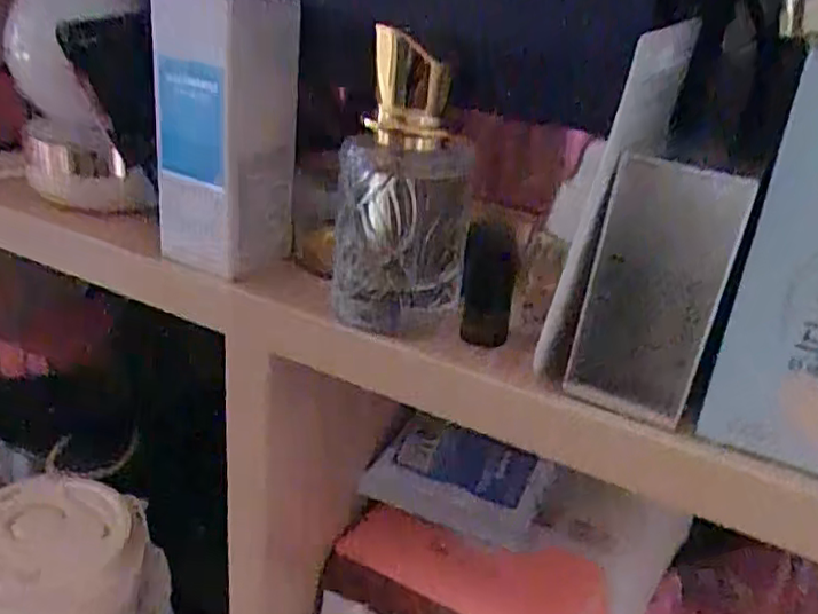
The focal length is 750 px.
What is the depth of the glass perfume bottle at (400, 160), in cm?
23.8
